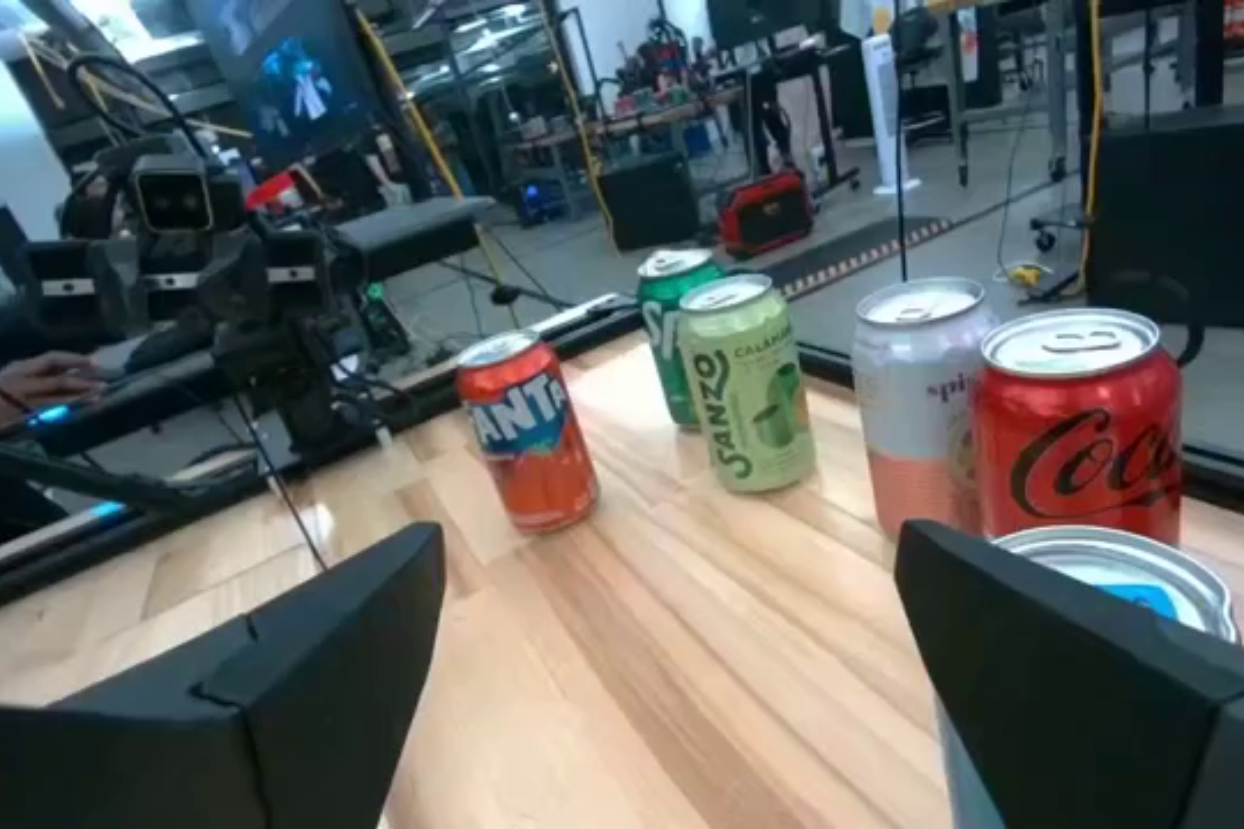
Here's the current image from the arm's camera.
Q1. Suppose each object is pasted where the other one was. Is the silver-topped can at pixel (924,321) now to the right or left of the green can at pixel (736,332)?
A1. left

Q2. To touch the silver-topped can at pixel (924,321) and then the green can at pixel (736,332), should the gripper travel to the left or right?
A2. left

